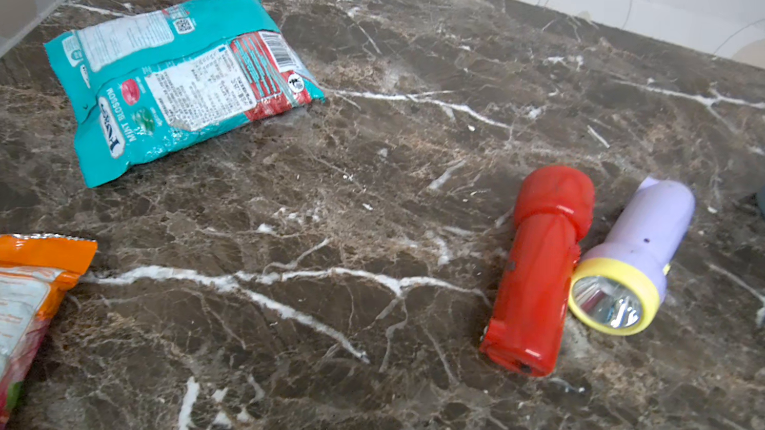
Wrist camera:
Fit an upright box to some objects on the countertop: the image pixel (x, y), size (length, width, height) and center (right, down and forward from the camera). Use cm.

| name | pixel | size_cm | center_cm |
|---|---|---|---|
| red flashlight | [554, 208] | [11.9, 4.2, 4.4] | [8.9, 3.2, 20.8] |

